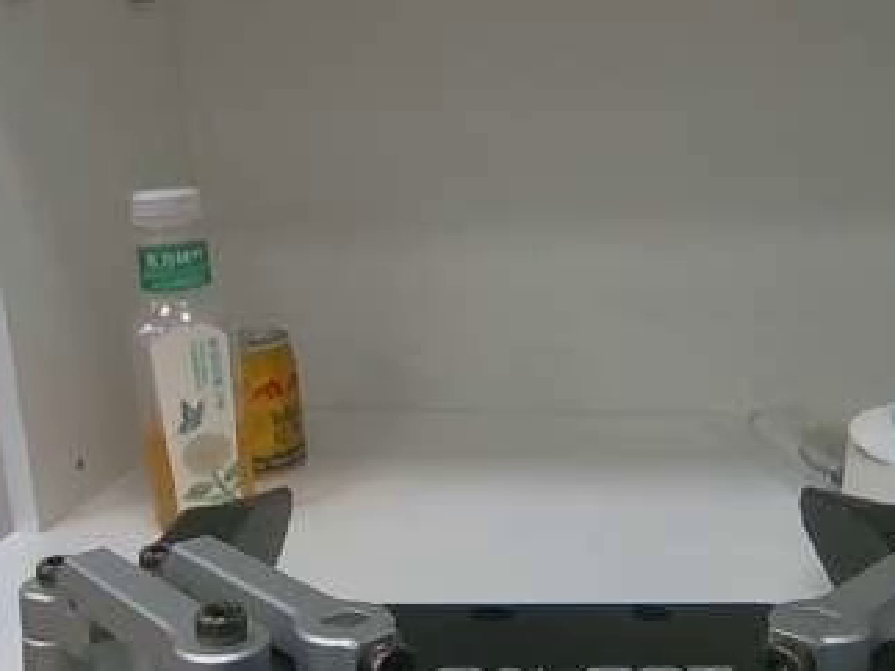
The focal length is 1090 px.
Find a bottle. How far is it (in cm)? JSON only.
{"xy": [184, 339], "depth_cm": 62.4}
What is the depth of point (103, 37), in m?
0.74
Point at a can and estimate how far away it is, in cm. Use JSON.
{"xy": [275, 445], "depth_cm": 72.7}
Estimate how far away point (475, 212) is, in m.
0.81
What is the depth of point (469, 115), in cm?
79.6
